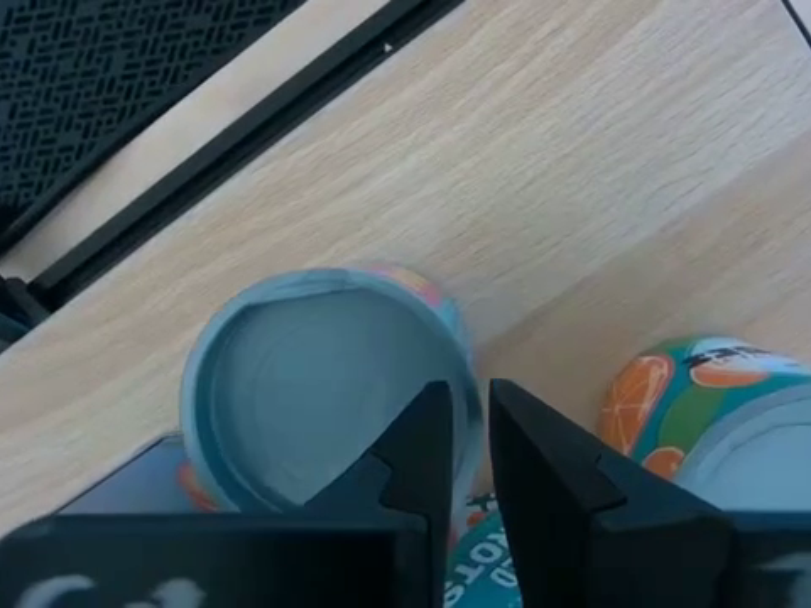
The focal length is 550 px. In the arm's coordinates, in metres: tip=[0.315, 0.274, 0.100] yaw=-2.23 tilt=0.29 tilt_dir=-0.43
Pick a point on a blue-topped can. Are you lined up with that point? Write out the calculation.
Blue-topped can: at (321, 397)
Where the gripper would land: (464, 357)
Offset right in the image ~ -0.029 m
Offset up in the image ~ 0.002 m
Image right, in the arm's axes = (cos(yaw), sin(yaw)) = (cos(-2.23), sin(-2.23)) = (-0.612, -0.790)
Image up, in the arm's axes = (-sin(yaw), cos(yaw)) = (0.790, -0.612)
Move = offset right * image right + offset up * image up = -0.029 * (-0.612, -0.790) + 0.002 * (0.790, -0.612) = (0.019, 0.022) m
Goal = tip + move = (0.315, 0.274) + (0.019, 0.022) = (0.334, 0.296) m
Distance to move = sqrt(0.019**2 + 0.022**2) = 0.029 m
Lined up (within 0.02 m)? 0.029 >= 0.02, so no
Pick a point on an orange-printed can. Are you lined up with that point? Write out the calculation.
Orange-printed can: at (774, 429)
Where the gripper would land: (464, 357)
Offset right in the image ~ 0.063 m
Offset up in the image ~ -0.007 m
Image right, in the arm's axes = (cos(yaw), sin(yaw)) = (cos(-2.23), sin(-2.23)) = (-0.612, -0.790)
Image up, in the arm's axes = (-sin(yaw), cos(yaw)) = (0.790, -0.612)
Move = offset right * image right + offset up * image up = 0.063 * (-0.612, -0.790) + (-0.007) * (0.790, -0.612) = (-0.044, -0.045) m
Goal = tip + move = (0.315, 0.274) + (-0.044, -0.045) = (0.271, 0.229) m
Distance to move = sqrt((-0.044)**2 + (-0.045)**2) = 0.063 m
Lined up (within 0.02 m)? 0.063 >= 0.02, so no
